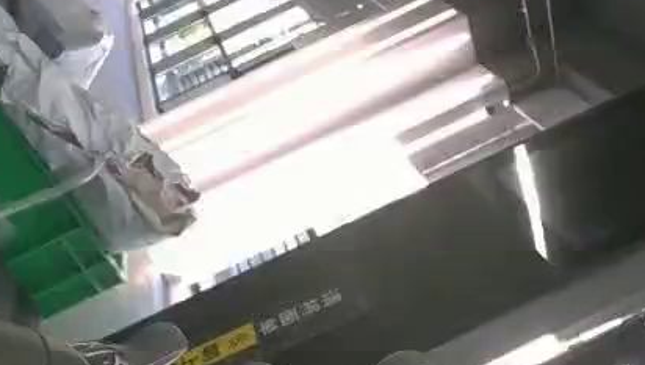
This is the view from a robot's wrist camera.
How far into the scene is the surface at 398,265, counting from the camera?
49.3 centimetres
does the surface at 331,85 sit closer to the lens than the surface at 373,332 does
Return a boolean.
false
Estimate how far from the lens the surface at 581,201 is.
49.0 centimetres
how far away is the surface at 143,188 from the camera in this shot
62.5 centimetres
